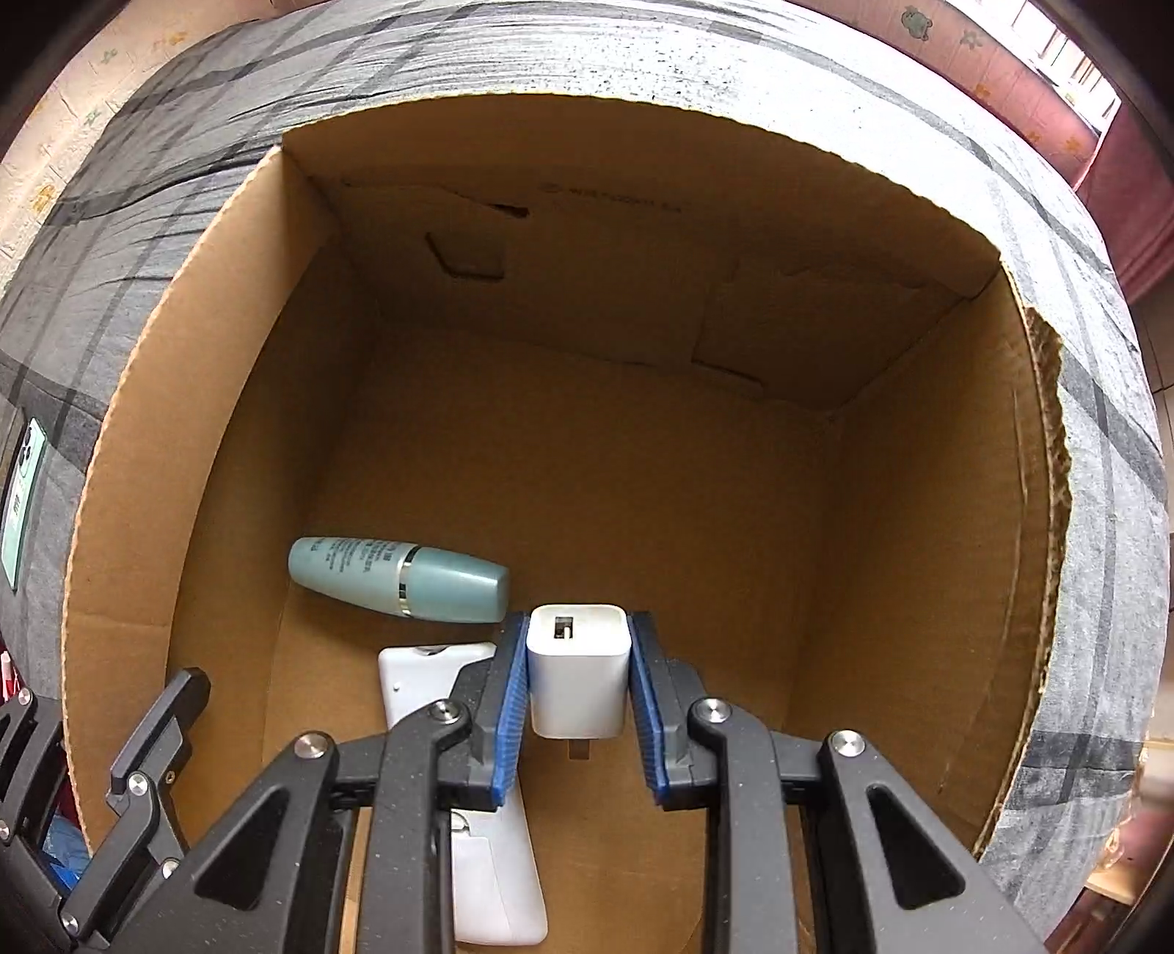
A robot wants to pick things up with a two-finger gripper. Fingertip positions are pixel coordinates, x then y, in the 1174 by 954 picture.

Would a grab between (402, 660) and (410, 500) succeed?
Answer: Yes

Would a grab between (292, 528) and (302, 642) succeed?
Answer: No

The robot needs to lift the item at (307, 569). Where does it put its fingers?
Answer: [[395, 644], [403, 515]]

